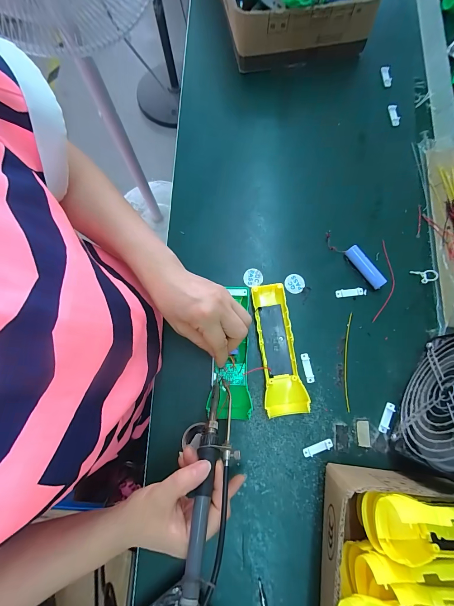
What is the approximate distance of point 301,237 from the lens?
39.7 centimetres

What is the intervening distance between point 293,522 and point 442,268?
1.267 feet

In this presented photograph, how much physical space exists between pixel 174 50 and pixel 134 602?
6.440 ft

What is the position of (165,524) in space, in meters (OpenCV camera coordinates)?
(-0.051, 0.189, 0.229)

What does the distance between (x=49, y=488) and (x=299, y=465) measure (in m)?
0.255

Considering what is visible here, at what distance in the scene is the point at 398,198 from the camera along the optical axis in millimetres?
416

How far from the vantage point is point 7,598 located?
9.45 inches

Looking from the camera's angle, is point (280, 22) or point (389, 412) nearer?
point (389, 412)

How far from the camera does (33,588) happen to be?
0.243m

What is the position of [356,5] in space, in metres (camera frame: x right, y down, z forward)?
(0.189, -0.427, 0.419)

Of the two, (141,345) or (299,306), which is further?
(299,306)

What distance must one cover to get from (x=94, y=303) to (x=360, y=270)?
32.4 cm

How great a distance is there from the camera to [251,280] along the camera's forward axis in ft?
1.268

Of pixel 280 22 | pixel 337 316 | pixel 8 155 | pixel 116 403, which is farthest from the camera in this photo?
pixel 280 22

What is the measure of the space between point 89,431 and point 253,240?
0.305m

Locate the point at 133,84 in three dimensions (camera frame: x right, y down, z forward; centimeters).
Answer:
(-40.2, -94.6, 131.0)

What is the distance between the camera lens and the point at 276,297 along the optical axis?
368mm

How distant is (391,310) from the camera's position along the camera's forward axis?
36.5 centimetres

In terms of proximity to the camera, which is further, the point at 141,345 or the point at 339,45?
the point at 339,45

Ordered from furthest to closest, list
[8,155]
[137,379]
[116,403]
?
[137,379] > [116,403] > [8,155]

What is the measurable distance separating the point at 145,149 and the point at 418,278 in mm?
1470

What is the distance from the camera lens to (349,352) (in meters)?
0.356

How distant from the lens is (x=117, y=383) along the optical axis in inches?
9.64
